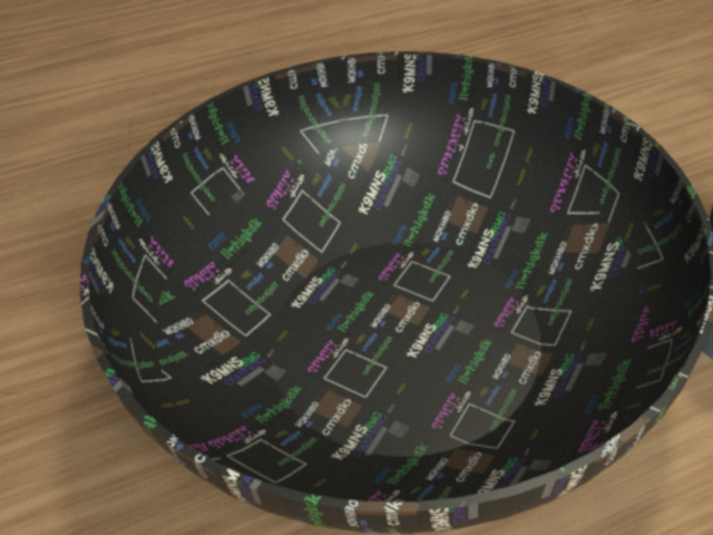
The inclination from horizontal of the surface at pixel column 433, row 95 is 69 deg.
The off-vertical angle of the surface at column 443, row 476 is 58 deg.
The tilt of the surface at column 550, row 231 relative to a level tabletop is 36 deg.
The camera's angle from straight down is 43 deg.
